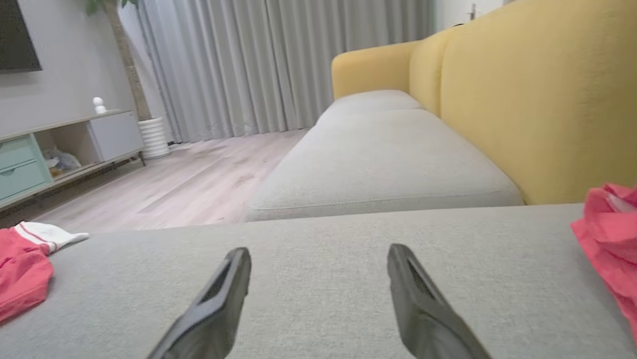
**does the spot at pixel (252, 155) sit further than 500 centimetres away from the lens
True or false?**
false

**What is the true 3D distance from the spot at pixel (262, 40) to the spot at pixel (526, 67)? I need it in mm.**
3458

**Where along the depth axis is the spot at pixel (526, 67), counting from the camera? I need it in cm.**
68.7

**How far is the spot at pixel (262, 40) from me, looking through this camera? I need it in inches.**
148.4

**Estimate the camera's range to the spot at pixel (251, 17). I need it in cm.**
371.4

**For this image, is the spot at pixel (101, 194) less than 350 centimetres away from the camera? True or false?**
true

